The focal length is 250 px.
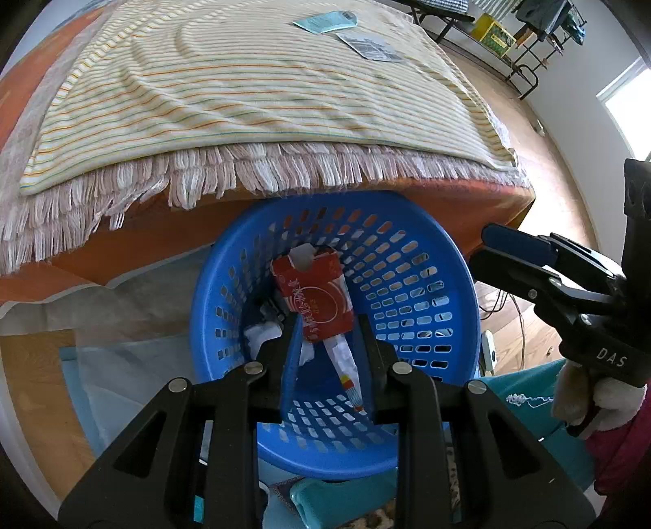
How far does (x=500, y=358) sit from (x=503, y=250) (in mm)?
615

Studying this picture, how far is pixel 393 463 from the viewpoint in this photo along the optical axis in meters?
0.142

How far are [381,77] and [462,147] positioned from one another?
0.102 metres

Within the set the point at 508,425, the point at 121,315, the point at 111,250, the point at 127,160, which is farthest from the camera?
the point at 121,315

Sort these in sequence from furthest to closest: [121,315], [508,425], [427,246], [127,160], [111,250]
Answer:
[121,315] > [427,246] > [111,250] > [127,160] > [508,425]

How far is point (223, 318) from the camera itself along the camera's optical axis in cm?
19.9

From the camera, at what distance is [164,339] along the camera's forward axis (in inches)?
13.16

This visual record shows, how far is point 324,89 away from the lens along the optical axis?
15.7 centimetres

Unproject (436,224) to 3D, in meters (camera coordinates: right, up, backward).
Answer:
(0.105, 0.031, -0.223)

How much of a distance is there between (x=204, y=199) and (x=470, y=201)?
27.1 cm

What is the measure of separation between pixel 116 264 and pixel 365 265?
11.75 inches

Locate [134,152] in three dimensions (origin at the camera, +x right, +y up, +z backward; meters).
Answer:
(-0.107, 0.058, -0.100)

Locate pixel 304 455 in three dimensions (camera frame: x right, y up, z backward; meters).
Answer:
(-0.017, -0.149, -0.145)

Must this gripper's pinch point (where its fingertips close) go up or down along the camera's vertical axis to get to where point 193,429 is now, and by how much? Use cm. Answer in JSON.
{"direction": "down", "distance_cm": 1.8}

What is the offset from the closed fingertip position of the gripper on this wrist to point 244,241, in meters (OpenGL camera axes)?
(-0.062, 0.047, -0.053)

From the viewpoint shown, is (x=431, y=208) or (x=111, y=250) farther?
(x=431, y=208)

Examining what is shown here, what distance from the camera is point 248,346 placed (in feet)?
1.055

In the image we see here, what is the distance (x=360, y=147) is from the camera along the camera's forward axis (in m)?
0.156

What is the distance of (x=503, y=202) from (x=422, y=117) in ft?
0.557

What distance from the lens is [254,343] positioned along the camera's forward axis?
0.318 meters

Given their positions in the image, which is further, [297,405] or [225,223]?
[297,405]

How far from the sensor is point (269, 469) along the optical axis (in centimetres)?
26.0

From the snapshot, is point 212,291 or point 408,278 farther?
point 408,278

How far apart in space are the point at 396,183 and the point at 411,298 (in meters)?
0.173

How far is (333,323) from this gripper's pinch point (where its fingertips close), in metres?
0.229

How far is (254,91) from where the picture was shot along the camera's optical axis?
137mm

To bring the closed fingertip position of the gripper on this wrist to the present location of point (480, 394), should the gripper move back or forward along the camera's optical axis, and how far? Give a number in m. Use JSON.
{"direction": "back", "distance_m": 0.072}
